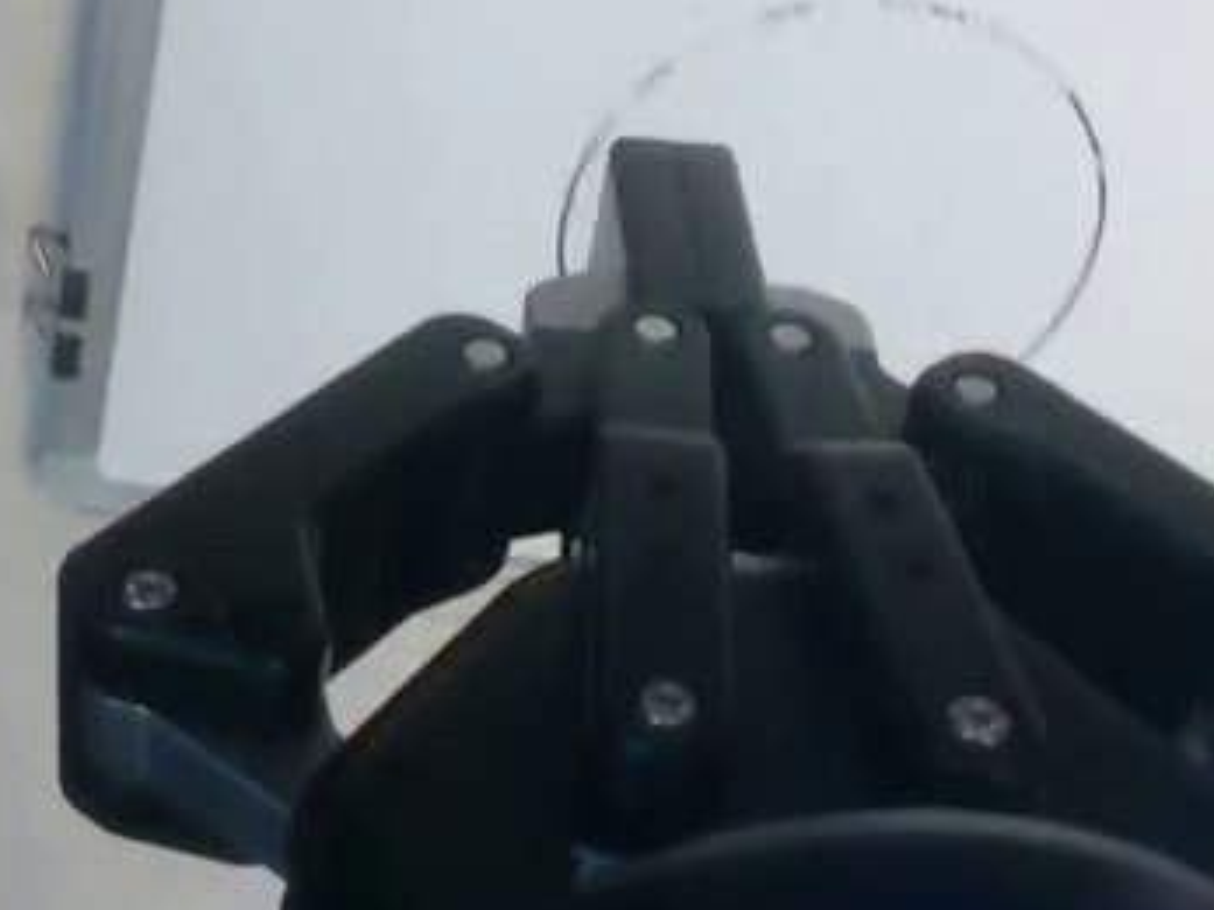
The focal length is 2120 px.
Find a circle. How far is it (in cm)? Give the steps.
Pixel: (918, 159)
Endpoints: (624, 97), (1098, 244)
Apparent size = sqrt((1098 - 624)^2 + (244 - 97)^2) = 496 px
Actual size ≈ 14.3 cm
Distance from the camera = focal length * actual size / apparent size = 2120 * 14.3 / 496 = 61.1 cm
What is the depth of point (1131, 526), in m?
0.172
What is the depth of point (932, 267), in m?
0.606
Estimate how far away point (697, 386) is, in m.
0.179
